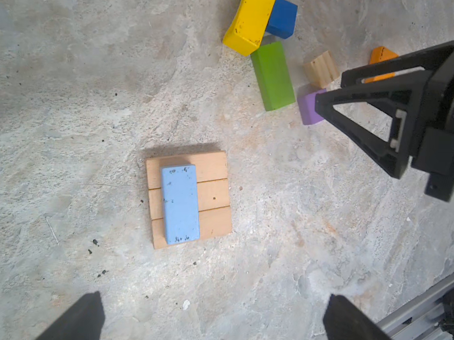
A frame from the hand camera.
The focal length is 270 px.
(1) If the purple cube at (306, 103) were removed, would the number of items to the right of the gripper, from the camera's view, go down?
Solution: yes
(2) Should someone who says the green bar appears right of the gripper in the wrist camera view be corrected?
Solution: no
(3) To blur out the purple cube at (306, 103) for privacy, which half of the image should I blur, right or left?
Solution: right
